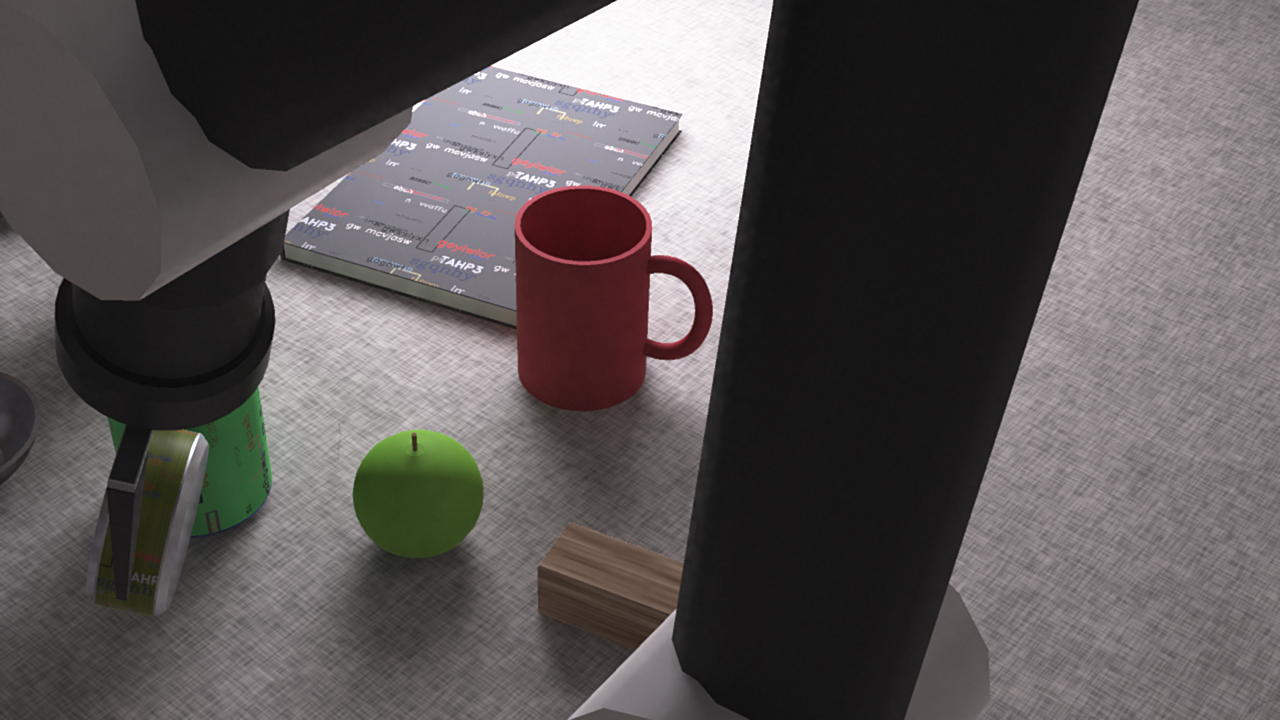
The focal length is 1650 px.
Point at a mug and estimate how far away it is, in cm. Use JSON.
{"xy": [592, 301], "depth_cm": 87.3}
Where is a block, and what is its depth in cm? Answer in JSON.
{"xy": [607, 586], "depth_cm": 77.7}
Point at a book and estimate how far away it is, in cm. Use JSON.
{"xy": [474, 187], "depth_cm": 106.4}
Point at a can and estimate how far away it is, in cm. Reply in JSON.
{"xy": [156, 528], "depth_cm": 71.1}
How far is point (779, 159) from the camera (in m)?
0.364
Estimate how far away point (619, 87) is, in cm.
119.4
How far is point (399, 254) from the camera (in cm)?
100.5
